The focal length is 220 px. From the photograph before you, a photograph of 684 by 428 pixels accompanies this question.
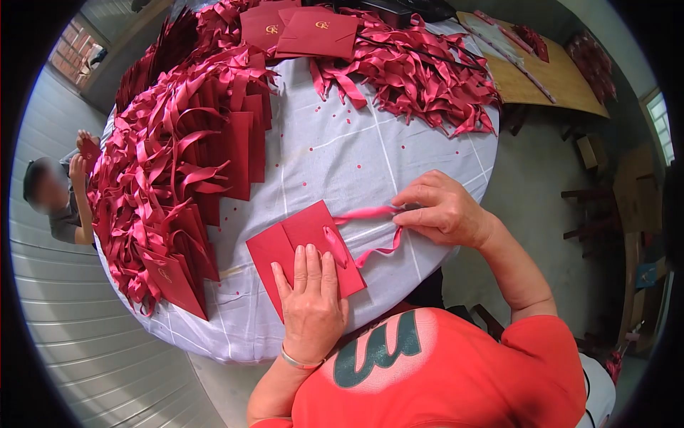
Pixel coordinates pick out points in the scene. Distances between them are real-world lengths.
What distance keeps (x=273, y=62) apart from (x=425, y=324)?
55.9cm

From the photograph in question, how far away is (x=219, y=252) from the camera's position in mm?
307

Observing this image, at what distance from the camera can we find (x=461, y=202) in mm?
233

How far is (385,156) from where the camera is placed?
12.65 inches

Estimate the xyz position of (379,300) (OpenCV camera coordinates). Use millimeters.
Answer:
(45, 117, 288)

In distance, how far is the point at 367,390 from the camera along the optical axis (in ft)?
0.589

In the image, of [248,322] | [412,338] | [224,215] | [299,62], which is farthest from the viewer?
[299,62]

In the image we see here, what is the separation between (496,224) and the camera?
0.246m

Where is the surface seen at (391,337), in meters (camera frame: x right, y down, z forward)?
(0.054, 0.147, 0.235)

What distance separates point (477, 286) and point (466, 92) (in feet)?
3.718

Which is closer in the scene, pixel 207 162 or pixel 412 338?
pixel 412 338

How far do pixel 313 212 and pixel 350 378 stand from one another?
22.6cm

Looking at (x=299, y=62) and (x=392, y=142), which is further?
(x=299, y=62)

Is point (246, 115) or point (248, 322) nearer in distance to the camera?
point (246, 115)

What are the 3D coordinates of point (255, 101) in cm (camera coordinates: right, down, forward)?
(-13.4, -16.8, 26.7)

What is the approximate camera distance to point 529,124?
1164 mm

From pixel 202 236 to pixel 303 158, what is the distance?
0.193 metres

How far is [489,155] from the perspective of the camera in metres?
0.317

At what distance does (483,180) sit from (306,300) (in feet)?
1.058

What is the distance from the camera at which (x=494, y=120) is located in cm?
33.2

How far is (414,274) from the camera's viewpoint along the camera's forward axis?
0.294 metres

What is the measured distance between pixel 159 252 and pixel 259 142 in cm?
22.6

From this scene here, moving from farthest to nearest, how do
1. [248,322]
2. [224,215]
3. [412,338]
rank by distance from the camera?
[224,215]
[248,322]
[412,338]
